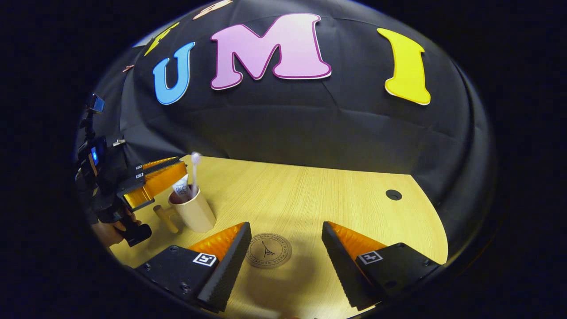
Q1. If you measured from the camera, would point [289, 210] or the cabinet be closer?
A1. No cabinet in this image

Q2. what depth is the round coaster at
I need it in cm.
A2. 21.6

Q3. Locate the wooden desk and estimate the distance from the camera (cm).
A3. [309, 199], 35.0 centimetres

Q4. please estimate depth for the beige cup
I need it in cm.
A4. 23.5

